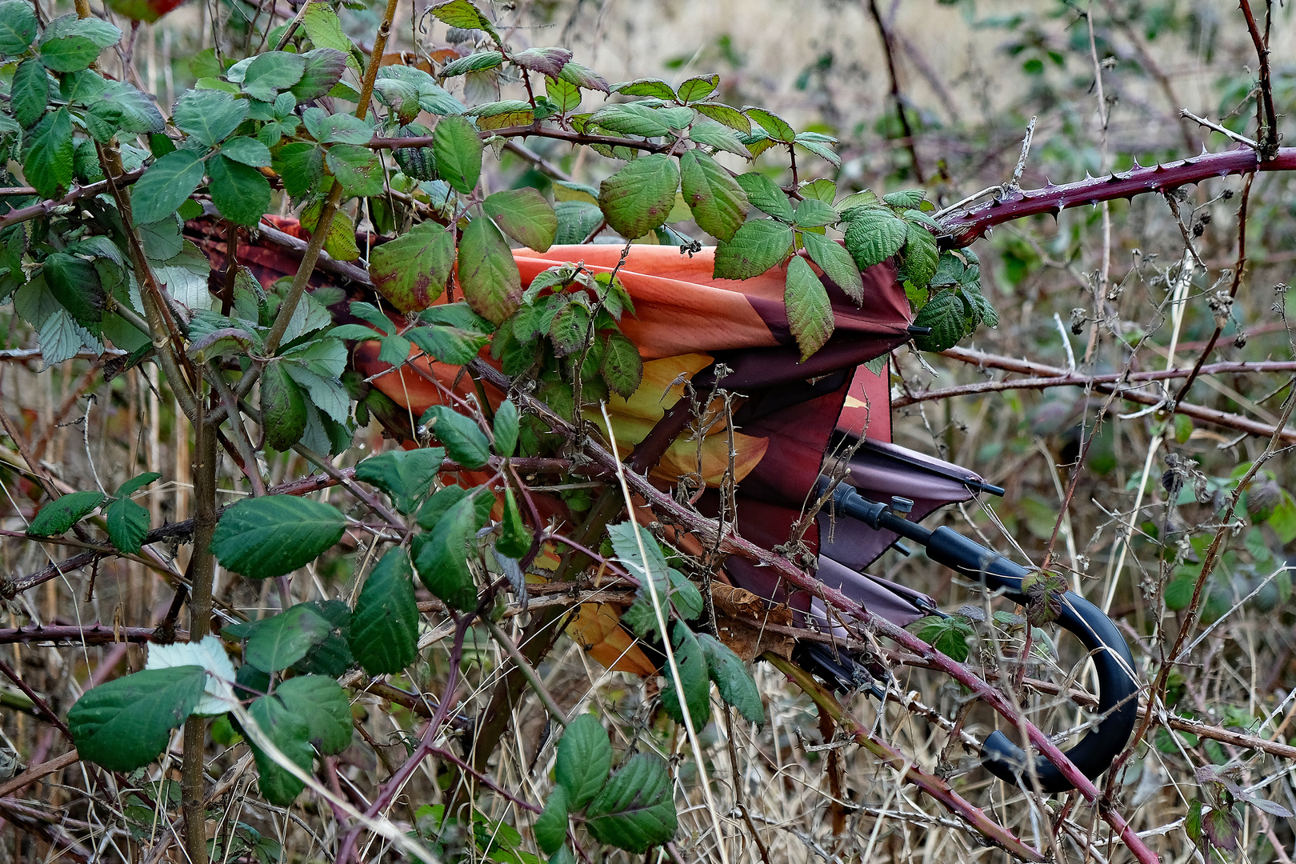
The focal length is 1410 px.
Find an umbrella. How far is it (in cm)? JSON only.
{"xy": [784, 454], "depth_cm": 89.2}
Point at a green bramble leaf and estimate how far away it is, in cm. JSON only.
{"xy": [275, 534], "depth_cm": 74.9}
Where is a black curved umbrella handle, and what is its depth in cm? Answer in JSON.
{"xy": [1068, 619], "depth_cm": 86.0}
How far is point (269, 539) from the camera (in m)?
0.748
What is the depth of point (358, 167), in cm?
76.2
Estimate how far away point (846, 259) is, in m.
0.803
